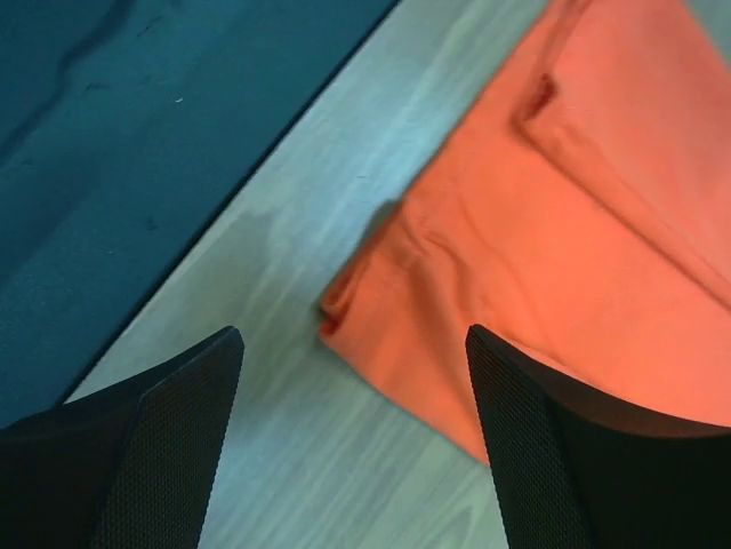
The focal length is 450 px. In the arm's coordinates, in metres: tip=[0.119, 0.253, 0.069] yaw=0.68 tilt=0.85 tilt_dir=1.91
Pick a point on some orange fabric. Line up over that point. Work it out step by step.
Orange fabric: at (564, 225)
Going straight down, the gripper lands at: (317, 314)
Offset right in the picture: about 0.129 m
Offset up in the picture: about 0.037 m
Picture right, in the arm's axes = (cos(yaw), sin(yaw)) = (cos(0.68), sin(0.68)) = (0.778, 0.629)
Picture up, in the arm's axes = (-sin(yaw), cos(yaw)) = (-0.629, 0.778)
Move = offset right * picture right + offset up * picture up = 0.129 * (0.778, 0.629) + 0.037 * (-0.629, 0.778) = (0.077, 0.110) m
New position = tip + move = (0.119, 0.253) + (0.077, 0.110) = (0.196, 0.363) m
Length of the move = sqrt(0.077^2 + 0.110^2) = 0.134 m
Lined up to begin with (within 0.02 m)? 0.134 >= 0.02, so no
